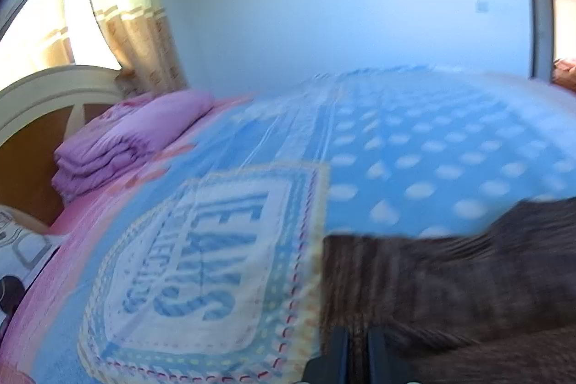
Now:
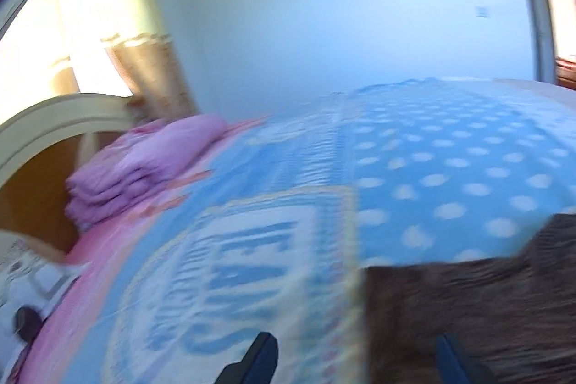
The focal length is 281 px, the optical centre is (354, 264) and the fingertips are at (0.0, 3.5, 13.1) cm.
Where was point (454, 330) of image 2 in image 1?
[410, 301]
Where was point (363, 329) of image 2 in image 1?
[320, 295]
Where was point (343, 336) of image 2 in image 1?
[303, 302]
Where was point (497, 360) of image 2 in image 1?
[453, 334]
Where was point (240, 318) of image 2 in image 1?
[208, 282]
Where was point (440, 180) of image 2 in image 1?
[413, 162]
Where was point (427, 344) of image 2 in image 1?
[379, 312]
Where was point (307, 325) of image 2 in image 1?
[270, 290]
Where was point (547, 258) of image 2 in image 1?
[510, 240]
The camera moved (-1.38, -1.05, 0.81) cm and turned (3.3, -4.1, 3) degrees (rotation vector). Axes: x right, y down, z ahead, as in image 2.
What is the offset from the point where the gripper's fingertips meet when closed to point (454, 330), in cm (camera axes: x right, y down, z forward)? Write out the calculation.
In image 1: (410, 301)
Lens distortion: too large to triangulate
Depth ≈ 17.0 cm
Right of the camera ≈ 6.5 cm
Down from the camera ≈ 4.2 cm
From the fingertips = (right, down, depth) − fingertips = (6.5, 4.2, 17.0) − (0.0, 3.5, 13.1) = (6.5, 0.7, 3.9) cm
Would closing now pinch that exact spot? no
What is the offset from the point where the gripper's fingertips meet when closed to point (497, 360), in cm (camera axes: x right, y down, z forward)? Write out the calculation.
In image 1: (453, 334)
Lens distortion: too large to triangulate
Depth ≈ 14.3 cm
Right of the camera ≈ 8.4 cm
Down from the camera ≈ 5.6 cm
From the fingertips = (right, down, depth) − fingertips = (8.4, 5.6, 14.3) − (0.0, 3.5, 13.1) = (8.4, 2.1, 1.2) cm
Would closing now pinch that exact spot? no
